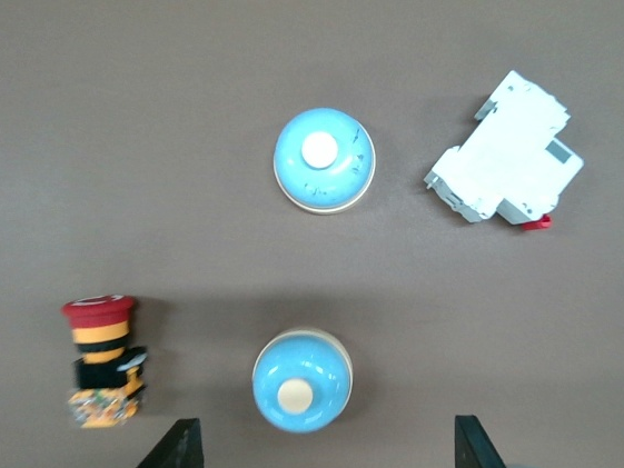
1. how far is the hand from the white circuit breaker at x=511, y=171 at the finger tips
~17.1 centimetres.
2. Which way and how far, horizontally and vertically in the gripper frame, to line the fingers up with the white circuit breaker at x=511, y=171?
10.0 centimetres to the right and 10.5 centimetres up.
